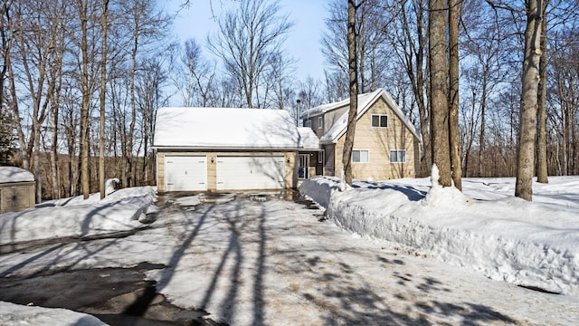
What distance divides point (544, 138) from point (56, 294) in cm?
1915

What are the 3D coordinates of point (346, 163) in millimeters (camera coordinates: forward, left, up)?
(12141, -1958, -16)

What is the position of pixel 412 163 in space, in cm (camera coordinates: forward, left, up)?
(2527, -890, -3)

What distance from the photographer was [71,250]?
7.39m

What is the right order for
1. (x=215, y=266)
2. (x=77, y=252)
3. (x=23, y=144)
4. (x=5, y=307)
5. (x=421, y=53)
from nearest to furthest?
(x=5, y=307), (x=215, y=266), (x=77, y=252), (x=23, y=144), (x=421, y=53)

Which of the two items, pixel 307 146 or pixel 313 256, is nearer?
pixel 313 256

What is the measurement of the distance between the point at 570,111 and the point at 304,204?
29.4 meters

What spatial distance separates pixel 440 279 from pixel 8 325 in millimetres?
5333

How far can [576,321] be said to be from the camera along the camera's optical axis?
12.6 feet

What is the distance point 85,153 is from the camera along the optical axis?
48.3 ft

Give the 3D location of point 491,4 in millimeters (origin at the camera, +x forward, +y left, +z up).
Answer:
(8336, -4808, 3754)

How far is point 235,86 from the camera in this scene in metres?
38.1

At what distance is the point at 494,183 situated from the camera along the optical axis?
1745 cm

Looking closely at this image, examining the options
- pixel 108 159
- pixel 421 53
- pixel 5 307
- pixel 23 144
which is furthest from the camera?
pixel 108 159

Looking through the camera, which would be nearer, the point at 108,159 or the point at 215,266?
the point at 215,266

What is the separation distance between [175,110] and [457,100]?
56.4 ft

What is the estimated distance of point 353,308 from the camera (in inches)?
170

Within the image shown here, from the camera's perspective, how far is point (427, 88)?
938 inches

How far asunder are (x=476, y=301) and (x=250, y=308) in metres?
2.88

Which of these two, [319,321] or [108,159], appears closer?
[319,321]

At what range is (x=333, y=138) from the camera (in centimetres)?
2306

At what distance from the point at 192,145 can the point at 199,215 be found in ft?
25.3

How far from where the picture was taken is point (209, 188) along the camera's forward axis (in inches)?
757
